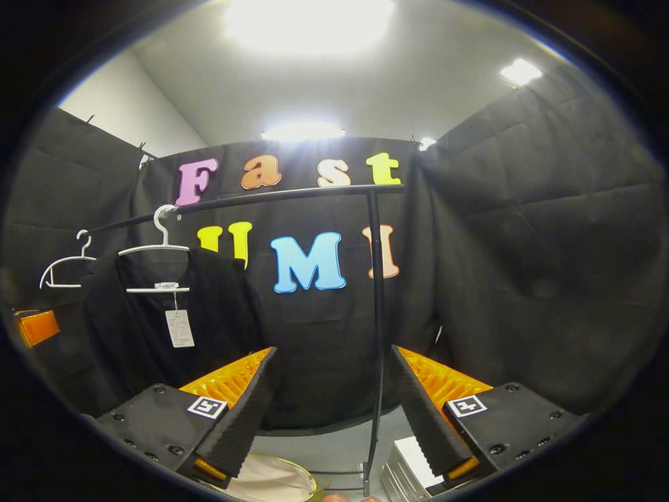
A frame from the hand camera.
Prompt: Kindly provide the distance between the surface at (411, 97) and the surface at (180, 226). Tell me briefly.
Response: That's roughly 268.9 cm.

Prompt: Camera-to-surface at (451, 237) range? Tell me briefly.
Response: Its depth is about 96.1 cm.

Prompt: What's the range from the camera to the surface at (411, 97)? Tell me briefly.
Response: Depth: 187.0 cm.

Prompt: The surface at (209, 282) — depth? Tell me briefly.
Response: 39.9 cm, roughly.

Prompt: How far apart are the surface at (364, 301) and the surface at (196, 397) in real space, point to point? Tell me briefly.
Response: About 106.6 cm, straight-line.

